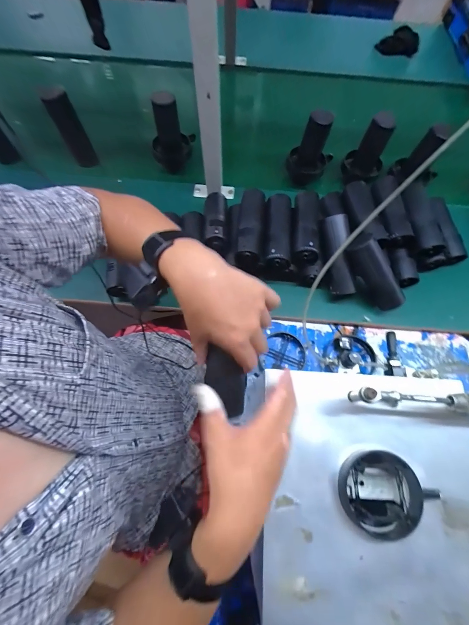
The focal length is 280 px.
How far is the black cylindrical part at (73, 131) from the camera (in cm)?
66.5
